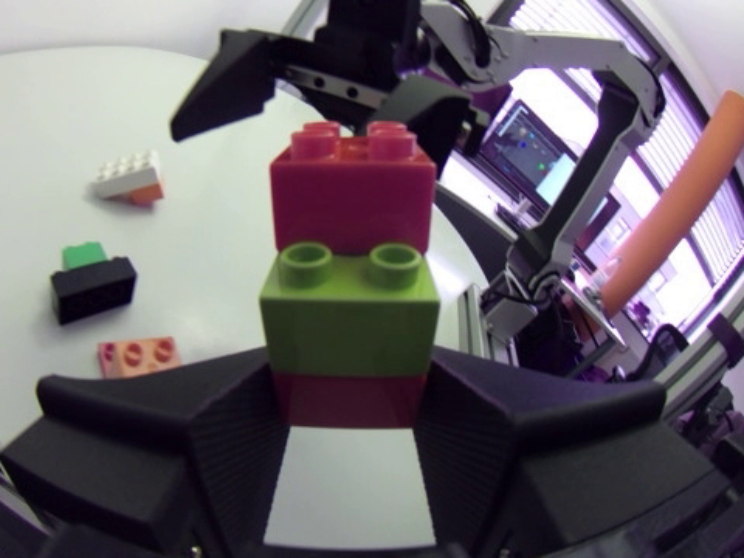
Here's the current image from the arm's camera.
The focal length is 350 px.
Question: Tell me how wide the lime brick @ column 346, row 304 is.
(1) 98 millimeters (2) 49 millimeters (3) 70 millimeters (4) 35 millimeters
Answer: 4

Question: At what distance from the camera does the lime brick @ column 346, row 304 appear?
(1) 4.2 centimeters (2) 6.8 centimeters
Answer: 2

